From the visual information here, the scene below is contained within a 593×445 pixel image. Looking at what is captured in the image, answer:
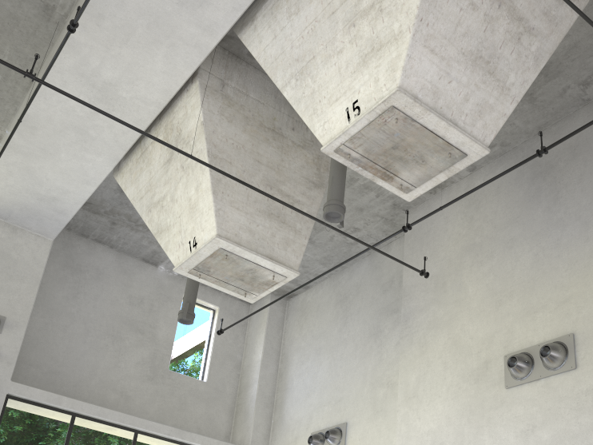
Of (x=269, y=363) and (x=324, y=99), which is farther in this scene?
(x=269, y=363)

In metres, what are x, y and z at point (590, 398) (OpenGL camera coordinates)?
(3.29, -1.96, -7.59)

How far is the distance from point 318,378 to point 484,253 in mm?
4535

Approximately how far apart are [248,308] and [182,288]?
1635 millimetres

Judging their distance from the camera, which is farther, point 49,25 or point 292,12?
point 49,25

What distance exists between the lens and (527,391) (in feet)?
27.4

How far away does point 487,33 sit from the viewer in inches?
255

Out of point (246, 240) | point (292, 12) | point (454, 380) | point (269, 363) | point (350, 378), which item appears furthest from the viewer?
point (269, 363)

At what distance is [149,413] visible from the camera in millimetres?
13179

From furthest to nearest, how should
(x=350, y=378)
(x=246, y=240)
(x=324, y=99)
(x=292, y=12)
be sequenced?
(x=350, y=378) → (x=246, y=240) → (x=292, y=12) → (x=324, y=99)

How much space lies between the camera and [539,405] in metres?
8.10

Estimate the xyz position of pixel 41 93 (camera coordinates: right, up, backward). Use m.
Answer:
(-3.33, 1.65, -9.60)

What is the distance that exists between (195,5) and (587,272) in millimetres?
5501

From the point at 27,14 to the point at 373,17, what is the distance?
5115mm

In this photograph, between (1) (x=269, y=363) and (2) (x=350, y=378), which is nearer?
(2) (x=350, y=378)

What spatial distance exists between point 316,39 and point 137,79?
9.46ft

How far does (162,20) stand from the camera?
27.5 ft

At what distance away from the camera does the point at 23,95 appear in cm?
1081

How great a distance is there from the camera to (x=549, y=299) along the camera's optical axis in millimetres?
8698

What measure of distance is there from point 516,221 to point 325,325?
500 cm

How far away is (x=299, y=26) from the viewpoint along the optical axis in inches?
298

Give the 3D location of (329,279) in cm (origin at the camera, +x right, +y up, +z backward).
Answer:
(67, -115, -1422)

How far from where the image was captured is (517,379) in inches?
335
